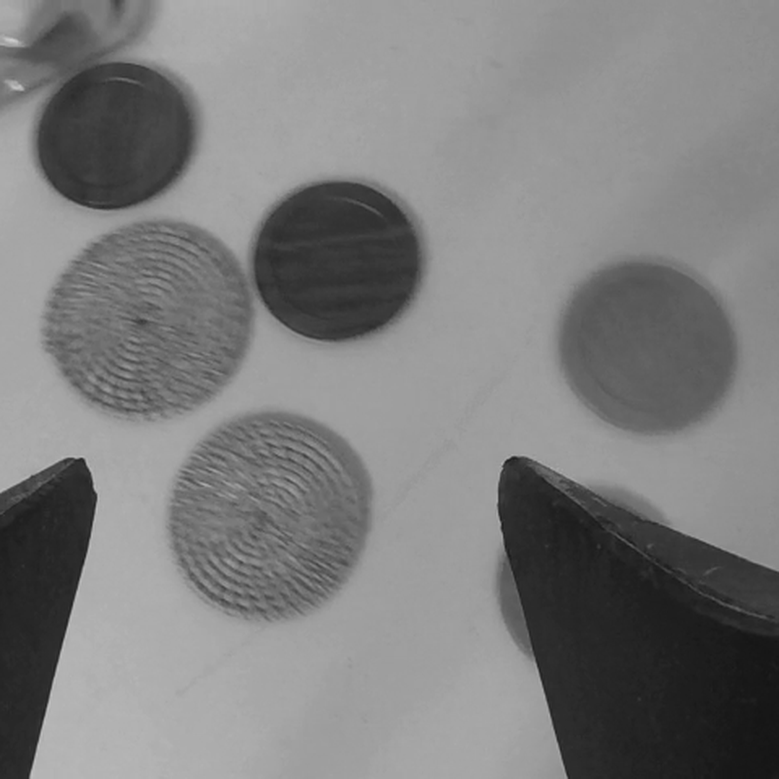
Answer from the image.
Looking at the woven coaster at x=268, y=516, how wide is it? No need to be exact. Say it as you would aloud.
ten centimetres

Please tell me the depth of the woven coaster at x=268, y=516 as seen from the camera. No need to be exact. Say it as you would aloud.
thirty-five centimetres

